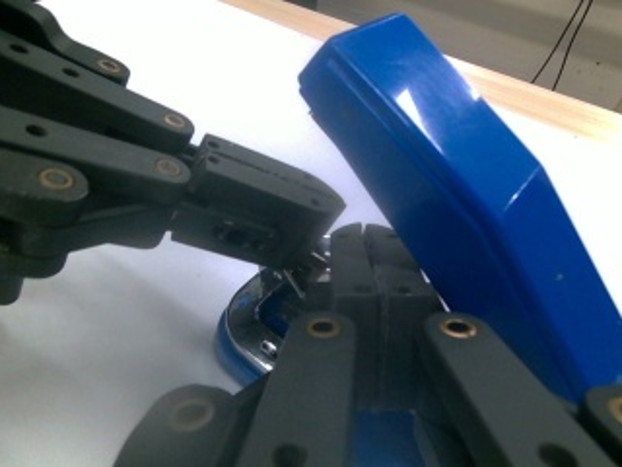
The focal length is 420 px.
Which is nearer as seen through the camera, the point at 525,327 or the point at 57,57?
the point at 525,327

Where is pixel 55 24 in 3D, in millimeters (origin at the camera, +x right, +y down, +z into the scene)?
(-62, -51, 104)

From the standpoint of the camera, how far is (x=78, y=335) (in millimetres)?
136

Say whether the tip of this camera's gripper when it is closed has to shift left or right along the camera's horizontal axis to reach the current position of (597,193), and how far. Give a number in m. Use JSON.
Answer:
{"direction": "right", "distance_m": 0.123}

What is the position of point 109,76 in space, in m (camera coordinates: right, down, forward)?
(-0.050, -0.039, 0.107)

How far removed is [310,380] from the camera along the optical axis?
4.8 cm

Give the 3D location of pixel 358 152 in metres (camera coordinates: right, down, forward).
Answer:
(0.009, -0.014, 0.075)

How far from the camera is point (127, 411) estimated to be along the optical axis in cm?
12.0

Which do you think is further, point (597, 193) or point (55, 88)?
point (597, 193)

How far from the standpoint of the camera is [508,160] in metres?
0.07

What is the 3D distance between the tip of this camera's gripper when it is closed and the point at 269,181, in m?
0.03

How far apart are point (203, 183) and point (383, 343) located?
5.4 cm

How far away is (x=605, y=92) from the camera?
1109mm

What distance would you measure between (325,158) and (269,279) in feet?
0.31

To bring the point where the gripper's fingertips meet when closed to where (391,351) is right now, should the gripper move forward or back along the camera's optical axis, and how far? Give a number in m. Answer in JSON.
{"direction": "back", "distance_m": 0.045}

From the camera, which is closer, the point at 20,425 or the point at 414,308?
the point at 414,308

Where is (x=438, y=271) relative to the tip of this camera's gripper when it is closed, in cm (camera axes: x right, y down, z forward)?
(0.9, 0.0, -3.9)

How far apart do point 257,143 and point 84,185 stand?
145mm

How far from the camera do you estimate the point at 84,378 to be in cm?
12.7

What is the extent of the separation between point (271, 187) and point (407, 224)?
4.0 cm

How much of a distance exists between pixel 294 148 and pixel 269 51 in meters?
0.12

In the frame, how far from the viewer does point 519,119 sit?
0.782 feet

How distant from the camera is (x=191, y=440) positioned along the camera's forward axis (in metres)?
0.04

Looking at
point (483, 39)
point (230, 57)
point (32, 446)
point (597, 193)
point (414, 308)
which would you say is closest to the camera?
point (414, 308)

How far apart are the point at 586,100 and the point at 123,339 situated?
4.481 feet

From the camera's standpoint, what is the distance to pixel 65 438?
11.5 centimetres

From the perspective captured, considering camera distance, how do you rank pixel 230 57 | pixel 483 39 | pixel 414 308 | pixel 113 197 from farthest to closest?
pixel 483 39 → pixel 230 57 → pixel 113 197 → pixel 414 308
